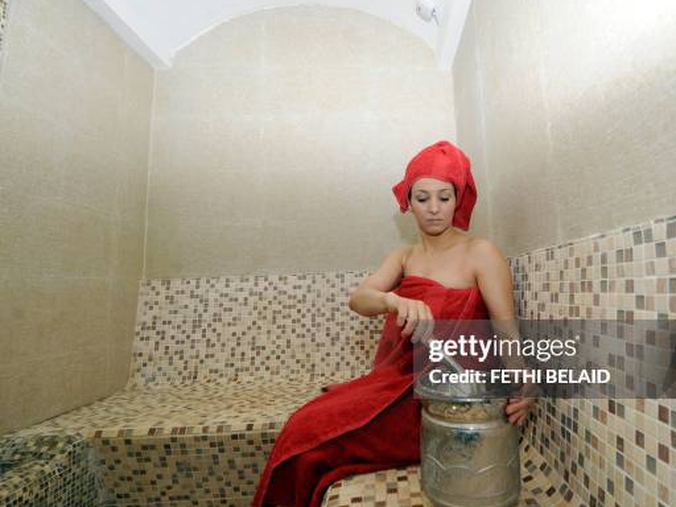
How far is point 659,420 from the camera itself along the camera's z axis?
562 mm

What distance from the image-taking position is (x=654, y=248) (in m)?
0.60

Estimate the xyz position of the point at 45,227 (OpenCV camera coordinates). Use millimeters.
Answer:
(-1172, -101, 1524)

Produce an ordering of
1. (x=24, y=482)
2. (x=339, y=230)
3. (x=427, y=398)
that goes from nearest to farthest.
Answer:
(x=427, y=398) → (x=24, y=482) → (x=339, y=230)

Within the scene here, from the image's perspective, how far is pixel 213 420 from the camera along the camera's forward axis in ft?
4.54

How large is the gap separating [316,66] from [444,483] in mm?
2251

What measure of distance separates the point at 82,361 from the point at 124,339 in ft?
0.96

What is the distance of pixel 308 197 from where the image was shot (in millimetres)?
2177

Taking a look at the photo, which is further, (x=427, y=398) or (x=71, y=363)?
(x=71, y=363)

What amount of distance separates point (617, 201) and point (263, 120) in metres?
1.92

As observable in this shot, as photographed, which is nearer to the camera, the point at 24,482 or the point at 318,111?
the point at 24,482

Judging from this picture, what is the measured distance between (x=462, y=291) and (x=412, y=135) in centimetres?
130

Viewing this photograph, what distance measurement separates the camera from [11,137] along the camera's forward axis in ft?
4.57

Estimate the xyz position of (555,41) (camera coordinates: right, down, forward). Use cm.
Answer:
(55, -53, 96)

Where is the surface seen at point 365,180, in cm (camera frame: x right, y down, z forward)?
(16, -42, 218)

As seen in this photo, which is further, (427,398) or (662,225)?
(427,398)

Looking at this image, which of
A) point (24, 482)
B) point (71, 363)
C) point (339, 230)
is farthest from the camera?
point (339, 230)

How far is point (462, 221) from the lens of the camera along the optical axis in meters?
1.35

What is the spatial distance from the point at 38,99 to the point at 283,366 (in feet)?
5.16

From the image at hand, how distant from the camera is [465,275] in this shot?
1.22 meters

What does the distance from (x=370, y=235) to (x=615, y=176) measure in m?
1.45

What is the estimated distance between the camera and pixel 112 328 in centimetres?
190

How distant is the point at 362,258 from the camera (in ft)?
6.96
